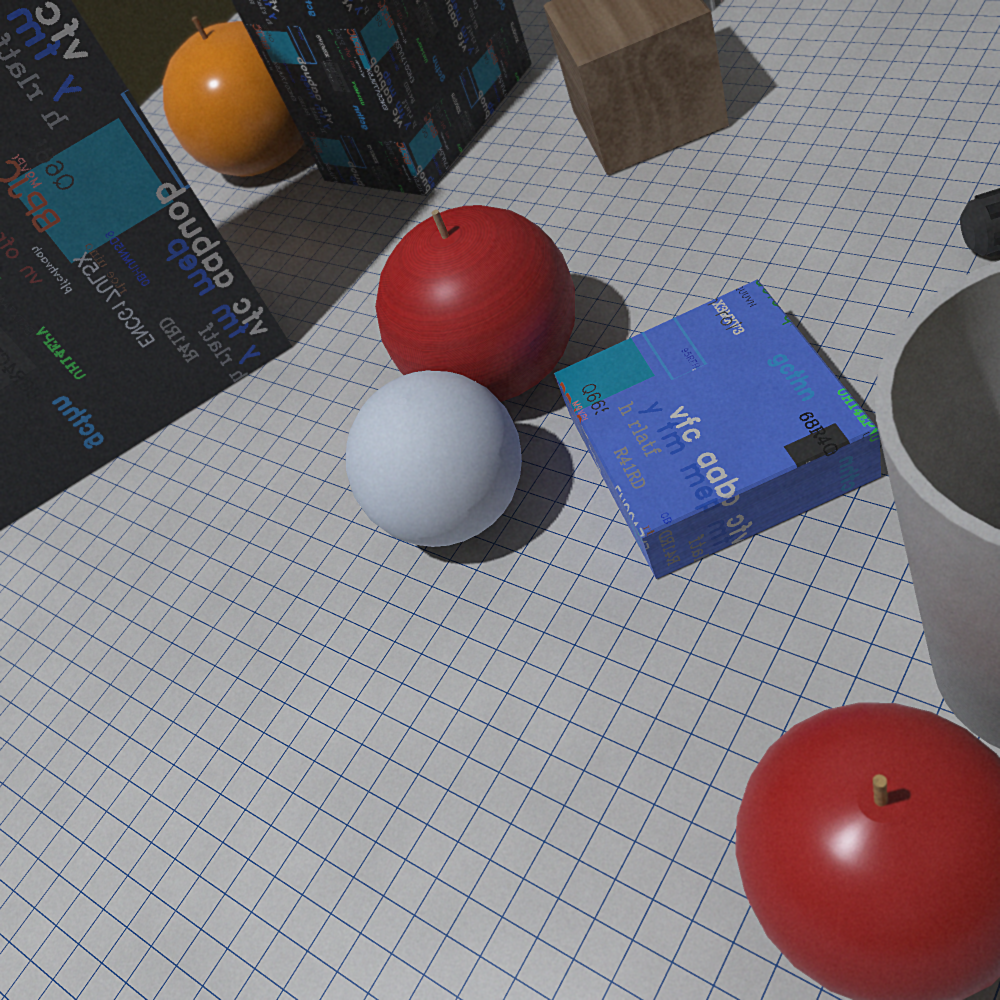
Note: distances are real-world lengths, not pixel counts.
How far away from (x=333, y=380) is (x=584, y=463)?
0.394 ft

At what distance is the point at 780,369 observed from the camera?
33.1cm

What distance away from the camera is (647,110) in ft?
1.42

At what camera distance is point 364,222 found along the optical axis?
486 millimetres

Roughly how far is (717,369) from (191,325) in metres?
0.21

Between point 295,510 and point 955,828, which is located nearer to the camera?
point 955,828

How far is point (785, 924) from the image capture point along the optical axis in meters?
0.22

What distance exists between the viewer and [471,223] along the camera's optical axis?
355 millimetres

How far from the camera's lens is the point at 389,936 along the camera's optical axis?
0.29m

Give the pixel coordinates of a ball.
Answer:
(433, 458)

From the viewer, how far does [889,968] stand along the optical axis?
20.9 cm

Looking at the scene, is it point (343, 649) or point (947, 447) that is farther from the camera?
point (343, 649)

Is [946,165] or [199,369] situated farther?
[199,369]

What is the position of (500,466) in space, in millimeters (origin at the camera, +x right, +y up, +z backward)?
(0, 10, -329)

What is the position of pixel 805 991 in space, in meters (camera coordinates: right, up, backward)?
(0.071, -0.115, -0.250)

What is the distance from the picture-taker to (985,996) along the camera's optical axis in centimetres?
23.9

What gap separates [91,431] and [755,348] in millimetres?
259

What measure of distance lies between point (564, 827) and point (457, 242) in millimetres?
186
